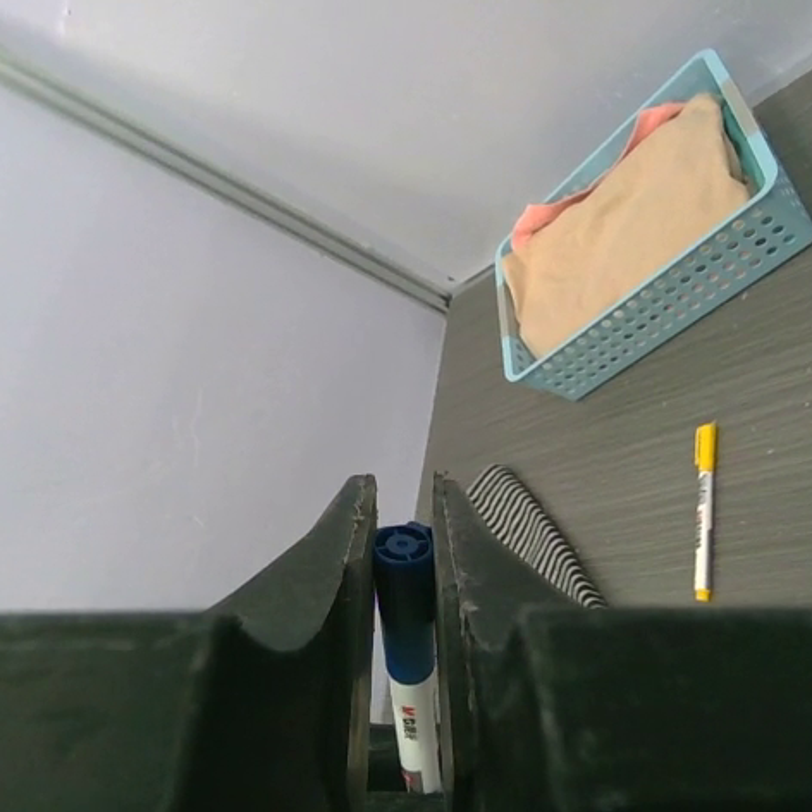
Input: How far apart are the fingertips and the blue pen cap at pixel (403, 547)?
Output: I'd put it at 2 centimetres.
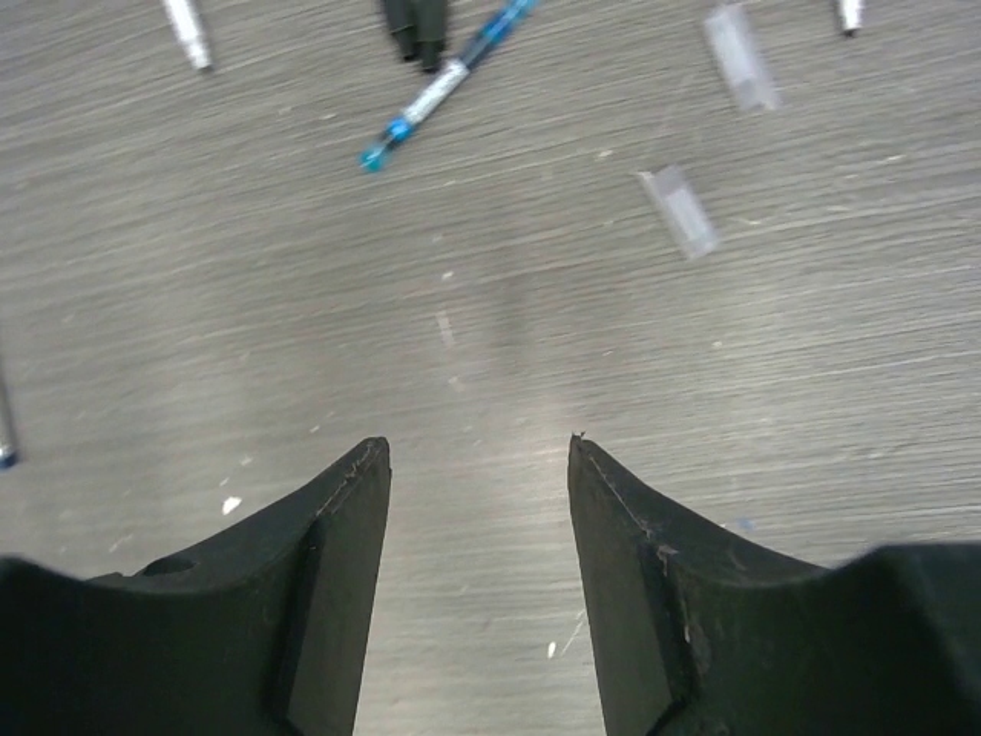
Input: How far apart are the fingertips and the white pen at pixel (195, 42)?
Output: I'd put it at 25 centimetres.
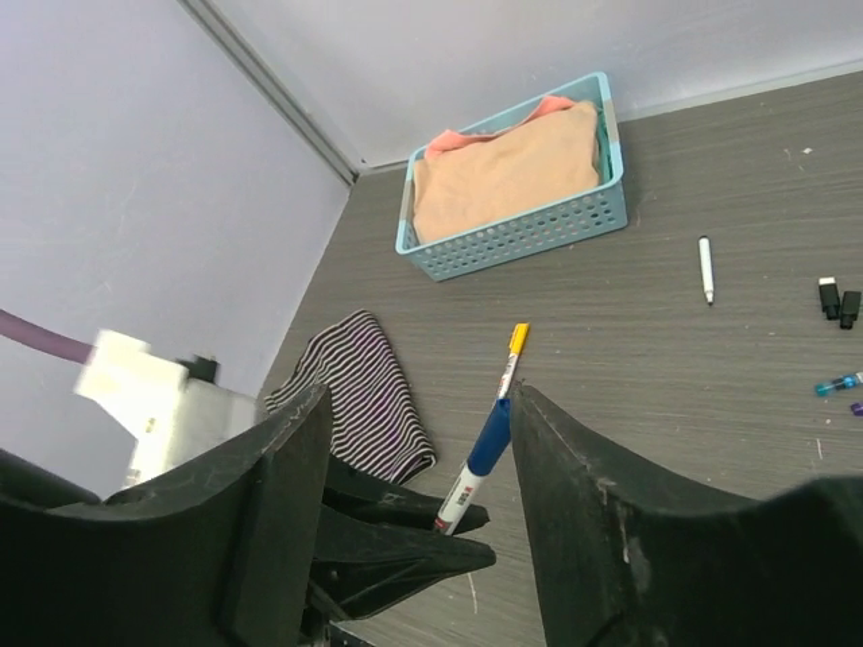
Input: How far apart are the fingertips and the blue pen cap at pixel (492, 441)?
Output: I'd put it at 7 centimetres.
